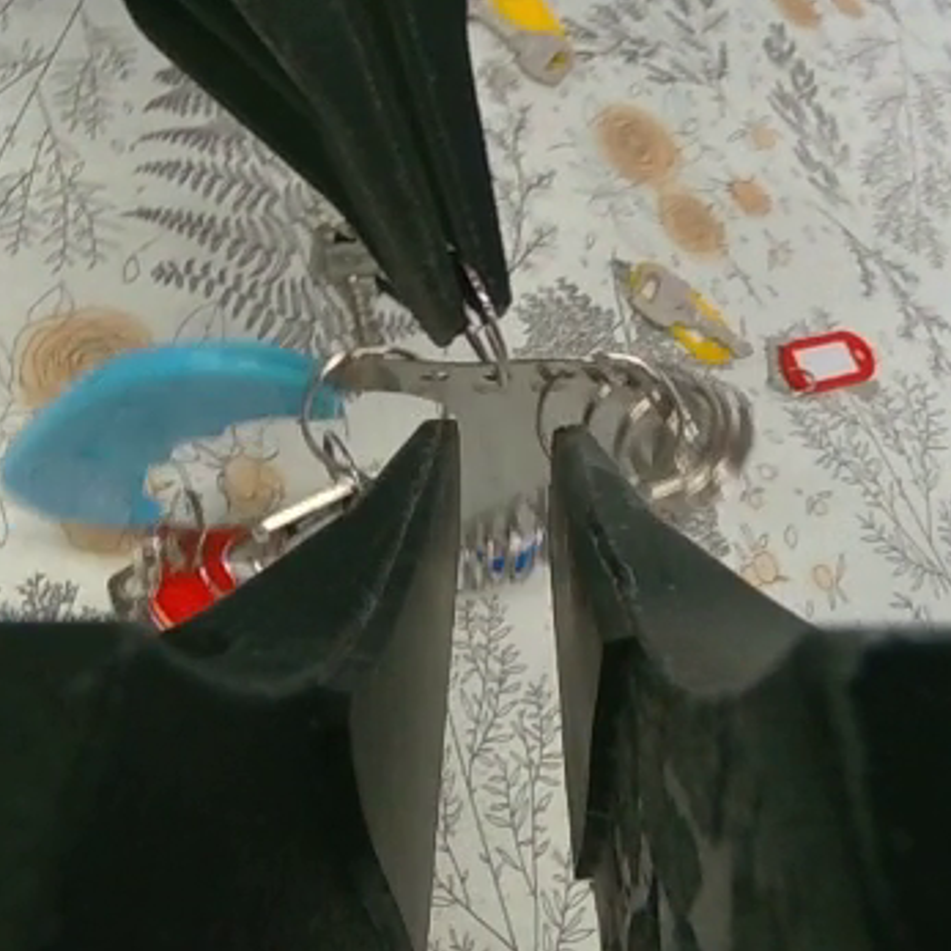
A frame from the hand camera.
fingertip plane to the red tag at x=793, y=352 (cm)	17.6
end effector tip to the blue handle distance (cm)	8.6
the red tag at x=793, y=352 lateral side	right
